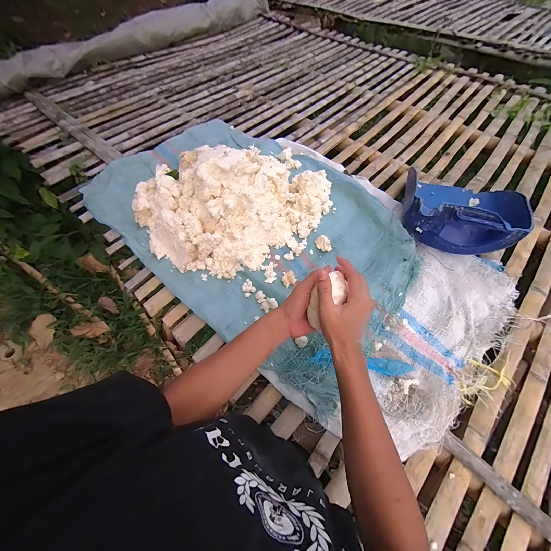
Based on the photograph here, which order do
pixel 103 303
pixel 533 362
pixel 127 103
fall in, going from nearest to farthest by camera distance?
pixel 533 362 < pixel 127 103 < pixel 103 303

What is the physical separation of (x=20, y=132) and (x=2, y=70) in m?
0.355

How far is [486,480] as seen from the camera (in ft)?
1.508

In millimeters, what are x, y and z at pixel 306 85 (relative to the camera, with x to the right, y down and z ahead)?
(158, -979, 1268)

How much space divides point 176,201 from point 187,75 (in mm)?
1060

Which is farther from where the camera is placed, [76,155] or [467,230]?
[76,155]

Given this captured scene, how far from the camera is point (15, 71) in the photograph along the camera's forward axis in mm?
1109

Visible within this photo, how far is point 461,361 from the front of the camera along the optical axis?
0.557 meters

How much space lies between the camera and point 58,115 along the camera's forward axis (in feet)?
3.534

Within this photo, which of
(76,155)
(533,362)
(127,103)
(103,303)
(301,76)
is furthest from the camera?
(103,303)

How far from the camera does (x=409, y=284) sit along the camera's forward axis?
0.646m

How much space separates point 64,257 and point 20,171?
576mm

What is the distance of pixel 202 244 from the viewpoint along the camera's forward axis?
0.670m

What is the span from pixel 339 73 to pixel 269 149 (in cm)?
79.0

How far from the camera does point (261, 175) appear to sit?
0.705 metres

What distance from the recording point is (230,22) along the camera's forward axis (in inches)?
63.54

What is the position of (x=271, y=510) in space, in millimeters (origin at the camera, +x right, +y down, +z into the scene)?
(-4, 220, 231)

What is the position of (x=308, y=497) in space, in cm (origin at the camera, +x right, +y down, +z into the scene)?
(3.6, 24.1, 26.8)

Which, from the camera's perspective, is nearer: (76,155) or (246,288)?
(246,288)

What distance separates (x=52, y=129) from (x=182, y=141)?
0.598 m

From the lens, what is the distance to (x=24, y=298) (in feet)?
4.807

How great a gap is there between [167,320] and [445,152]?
1.170 m

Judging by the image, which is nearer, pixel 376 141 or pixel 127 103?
pixel 376 141
